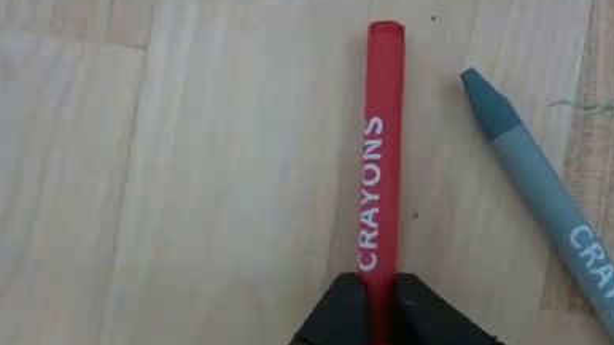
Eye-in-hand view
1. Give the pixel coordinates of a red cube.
no red cube visible
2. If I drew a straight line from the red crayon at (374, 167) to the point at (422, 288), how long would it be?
2.6 centimeters
